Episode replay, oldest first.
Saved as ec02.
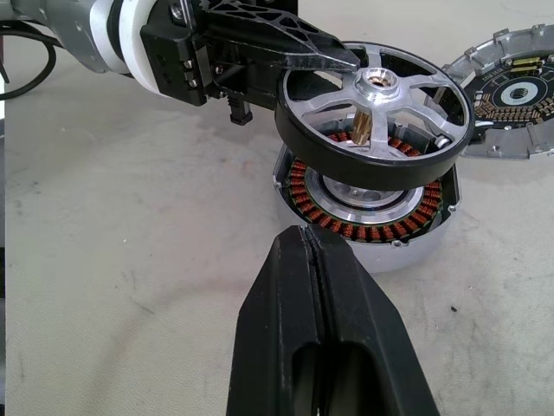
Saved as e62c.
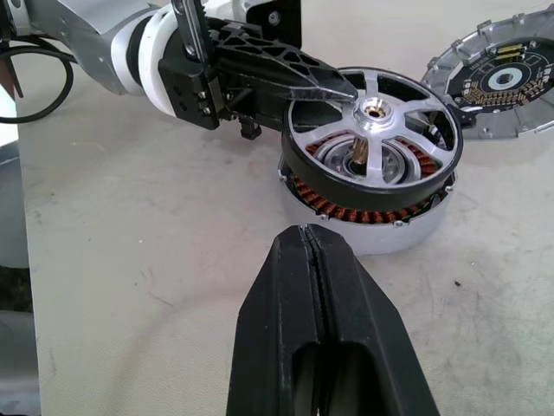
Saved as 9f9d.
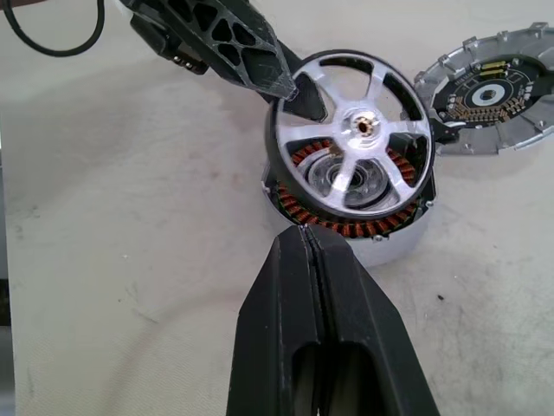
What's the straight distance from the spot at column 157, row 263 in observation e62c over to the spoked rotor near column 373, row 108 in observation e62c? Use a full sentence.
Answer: The spoked rotor near column 373, row 108 in observation e62c lies at a distance from the spot at column 157, row 263 in observation e62c of about 5.4in.
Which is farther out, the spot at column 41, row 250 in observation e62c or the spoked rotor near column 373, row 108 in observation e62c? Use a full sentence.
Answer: Between the spot at column 41, row 250 in observation e62c and the spoked rotor near column 373, row 108 in observation e62c, the greater distance from the camera belongs to the spot at column 41, row 250 in observation e62c.
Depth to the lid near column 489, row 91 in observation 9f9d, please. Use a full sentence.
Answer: The camera's distance to the lid near column 489, row 91 in observation 9f9d comes out to 7.5in.
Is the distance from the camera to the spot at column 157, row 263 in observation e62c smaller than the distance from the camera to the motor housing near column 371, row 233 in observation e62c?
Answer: nope
